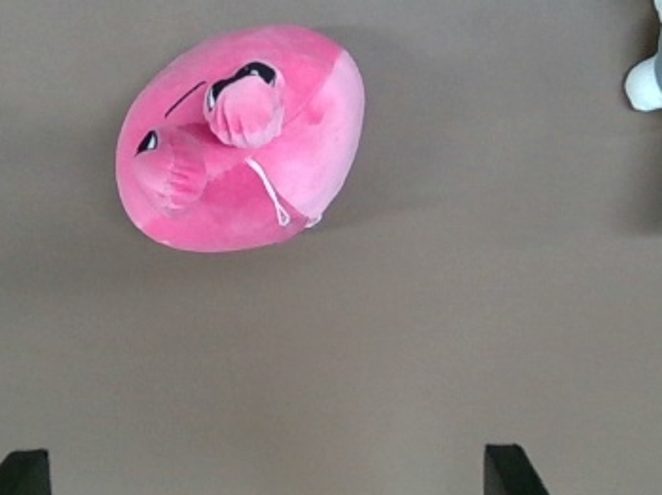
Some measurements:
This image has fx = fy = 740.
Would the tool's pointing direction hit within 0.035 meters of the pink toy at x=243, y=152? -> No
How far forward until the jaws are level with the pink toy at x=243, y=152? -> 289 millimeters
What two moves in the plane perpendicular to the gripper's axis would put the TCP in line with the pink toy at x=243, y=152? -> Left by 31 millimeters, then up by 51 millimeters
